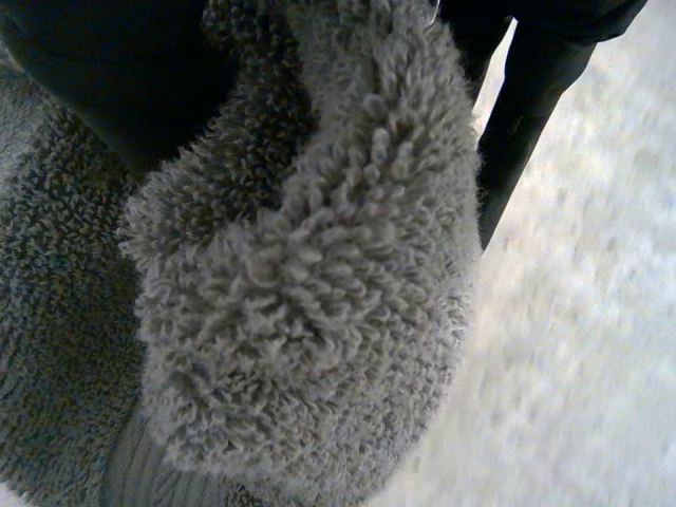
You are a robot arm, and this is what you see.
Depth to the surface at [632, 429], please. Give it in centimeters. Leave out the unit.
52.3
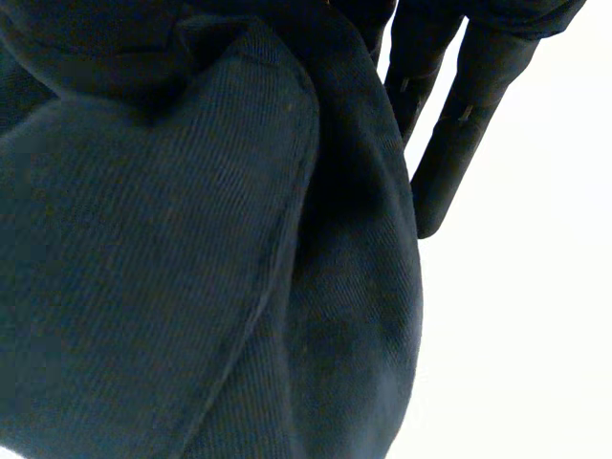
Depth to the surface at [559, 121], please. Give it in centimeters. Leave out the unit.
57.1
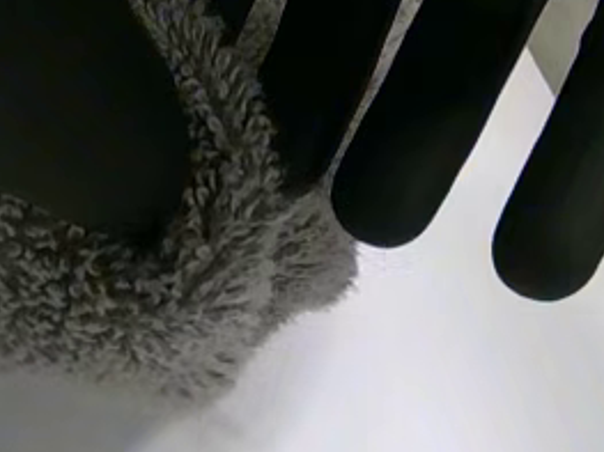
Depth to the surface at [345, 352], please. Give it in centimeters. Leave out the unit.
27.8
